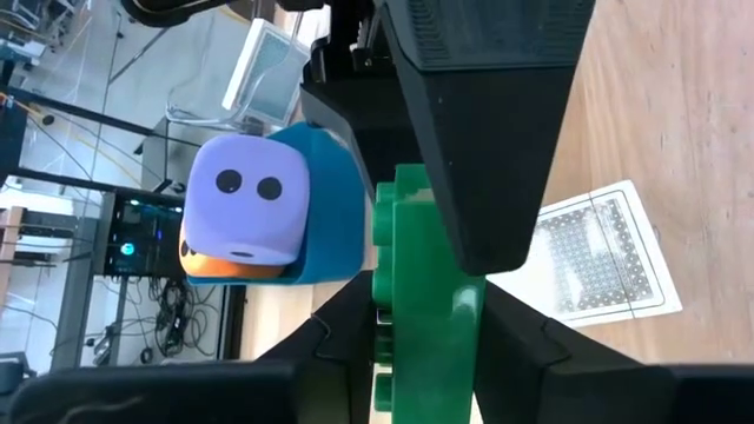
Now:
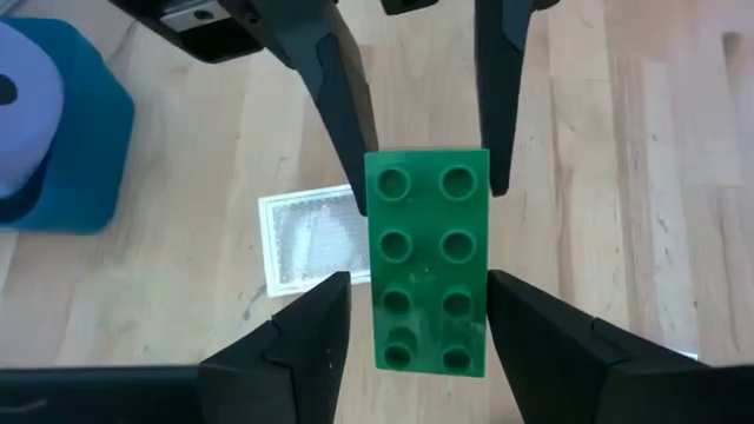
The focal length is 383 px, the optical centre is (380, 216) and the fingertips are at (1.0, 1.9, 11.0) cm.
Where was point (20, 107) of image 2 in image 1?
[284, 199]
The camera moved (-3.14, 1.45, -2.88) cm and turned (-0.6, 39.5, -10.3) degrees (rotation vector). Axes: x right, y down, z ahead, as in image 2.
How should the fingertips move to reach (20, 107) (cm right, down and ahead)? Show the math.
Same point in image 1: (284, 199)
Lens distortion: small
With the camera's turn undone = (284, 199) rotated by (0.6, -39.5, 10.3) degrees = (-126, 121)
Disparity in x = -126 - 20 = -146 px
Pixels from centre = -126 - 380 = -506 px
Depth = (focal length * move right - pixels from centre * move ahead) / disparity = (383 * (-3.14) - (-506) * (-2.88)) / (-146) = (-1202.62 - 1457.28) / (-146) = -2659.9 / (-146) = 18.2 cm
Right of the camera ≈ -17.3 cm
Down from the camera ≈ -5.2 cm
Offset = (right, down, depth) - fingertips = (-17.3, -5.2, 18.2) - (1.0, 1.9, 11.0) = (-18.3, -7.1, 7.2) cm
Between the fingers? no
